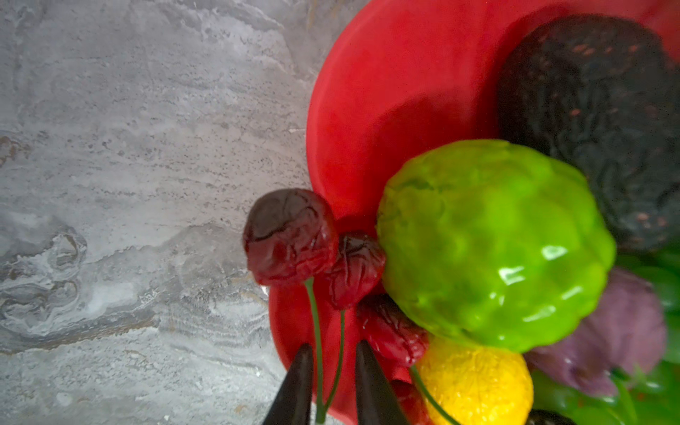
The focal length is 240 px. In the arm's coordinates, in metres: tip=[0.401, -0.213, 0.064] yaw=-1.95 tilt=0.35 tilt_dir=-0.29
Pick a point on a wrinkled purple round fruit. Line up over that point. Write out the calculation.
Wrinkled purple round fruit: at (589, 84)
Where the gripper would land: (331, 342)
Error right in the picture ≈ 0.086 m
Error up in the picture ≈ 0.094 m
Picture right, in the arm's axes = (cos(yaw), sin(yaw)) = (cos(-1.95), sin(-1.95)) = (-0.370, -0.929)
Picture up, in the arm's axes = (-sin(yaw), cos(yaw)) = (0.929, -0.370)
Move = error right * picture right + error up * picture up = 0.086 * (-0.370, -0.929) + 0.094 * (0.929, -0.370) = (0.056, -0.115) m
Target = tip + move = (0.401, -0.213) + (0.056, -0.115) = (0.457, -0.328) m
Length of the move = sqrt(0.056^2 + (-0.115)^2) = 0.128 m
Lined up before the move (within 0.02 m)? 0.128 >= 0.02, so no
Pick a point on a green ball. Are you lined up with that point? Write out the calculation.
Green ball: at (497, 241)
Where the gripper would land: (331, 342)
Error right in the picture ≈ 0.045 m
Error up in the picture ≈ 0.048 m
Picture right, in the arm's axes = (cos(yaw), sin(yaw)) = (cos(-1.95), sin(-1.95)) = (-0.370, -0.929)
Picture up, in the arm's axes = (-sin(yaw), cos(yaw)) = (0.929, -0.370)
Move = error right * picture right + error up * picture up = 0.045 * (-0.370, -0.929) + 0.048 * (0.929, -0.370) = (0.028, -0.060) m
Target = tip + move = (0.401, -0.213) + (0.028, -0.060) = (0.429, -0.273) m
Length of the move = sqrt(0.028^2 + (-0.060)^2) = 0.066 m
Lined up (within 0.02 m)? 0.066 >= 0.02, so no
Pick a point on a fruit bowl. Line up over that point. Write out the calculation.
Fruit bowl: at (404, 93)
Where the gripper would land: (331, 342)
Error right in the picture ≈ 0.030 m
Error up in the picture ≈ 0.098 m
Picture right, in the arm's axes = (cos(yaw), sin(yaw)) = (cos(-1.95), sin(-1.95)) = (-0.370, -0.929)
Picture up, in the arm's axes = (-sin(yaw), cos(yaw)) = (0.929, -0.370)
Move = error right * picture right + error up * picture up = 0.030 * (-0.370, -0.929) + 0.098 * (0.929, -0.370) = (0.080, -0.064) m
Target = tip + move = (0.401, -0.213) + (0.080, -0.064) = (0.481, -0.277) m
Length of the move = sqrt(0.080^2 + (-0.064)^2) = 0.102 m
Lined up before the move (within 0.02 m)? 0.102 >= 0.02, so no
